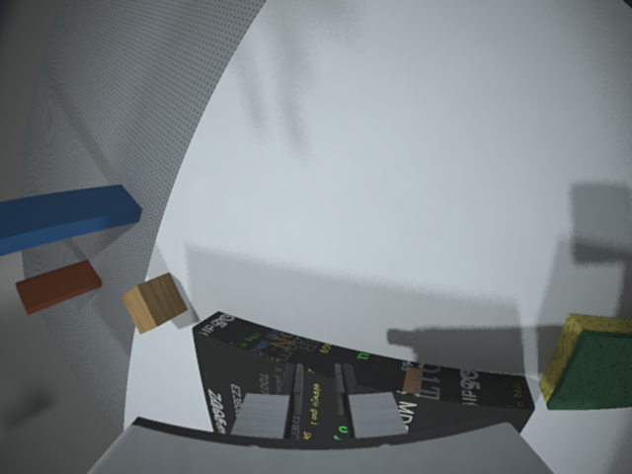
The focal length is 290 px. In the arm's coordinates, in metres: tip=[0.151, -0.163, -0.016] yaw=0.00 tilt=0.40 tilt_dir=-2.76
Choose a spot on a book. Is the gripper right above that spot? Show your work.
Book: at (413, 384)
Spot straight below the gripper: (355, 314)
Error right in the picture ≈ 0.044 m
Error up in the picture ≈ -0.030 m
Picture right, in the arm's axes = (cos(yaw), sin(yaw)) = (cos(0.00), sin(0.00)) = (1.000, 0.000)
Picture up, in the arm's axes = (-sin(yaw), cos(yaw)) = (0.000, 1.000)
Move = error right × picture right + error up × picture up = 0.044 × (1.000, 0.000) + (-0.030) × (0.000, 1.000) = (0.044, -0.030) m
Goal = tip + move = (0.151, -0.163) + (0.044, -0.030) = (0.195, -0.193) m
Distance to move = √(0.044² + (-0.030)²) = 0.053 m
Lined up (within 0.02 m)? 0.053 ≥ 0.02, so no
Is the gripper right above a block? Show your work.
Block: at (154, 302)
Spot straight below the gripper: (355, 314)
Error right in the picture ≈ -0.160 m
Error up in the picture ≈ -0.012 m (as if seen from straight overhead; perspective puts the point's pixel above the landing spot)
Picture right, in the arm's axes = (cos(yaw), sin(yaw)) = (cos(0.00), sin(0.00)) = (1.000, 0.000)
Picture up, in the arm's axes = (-sin(yaw), cos(yaw)) = (0.000, 1.000)
Move = error right × picture right + error up × picture up = -0.160 × (1.000, 0.000) + (-0.012) × (0.000, 1.000) = (-0.160, -0.012) m
Goal = tip + move = (0.151, -0.163) + (-0.160, -0.012) = (-0.009, -0.175) m
Distance to move = √((-0.160)² + (-0.012)²) = 0.160 m
Lined up (within 0.02 m)? 0.160 ≥ 0.02, so no
